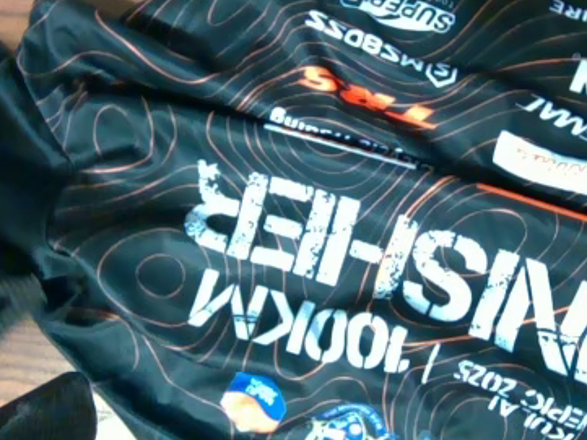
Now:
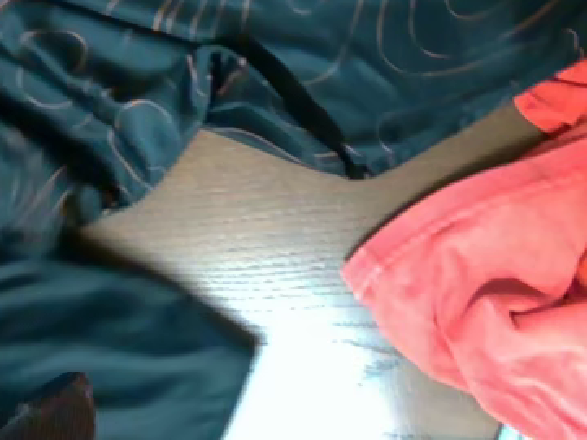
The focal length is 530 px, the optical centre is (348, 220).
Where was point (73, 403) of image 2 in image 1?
on the gripper
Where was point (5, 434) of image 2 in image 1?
on the gripper
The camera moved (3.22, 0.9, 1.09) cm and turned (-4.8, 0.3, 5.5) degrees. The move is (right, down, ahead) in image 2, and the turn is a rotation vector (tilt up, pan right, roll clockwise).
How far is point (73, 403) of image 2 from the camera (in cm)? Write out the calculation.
Same point in image 1: it moves with the camera, so can't triangulate
Estimated depth ~ 9.0 cm
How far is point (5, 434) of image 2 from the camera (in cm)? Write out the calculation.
Same point in image 1: it moves with the camera, so can't triangulate
Estimated depth ~ 7.3 cm
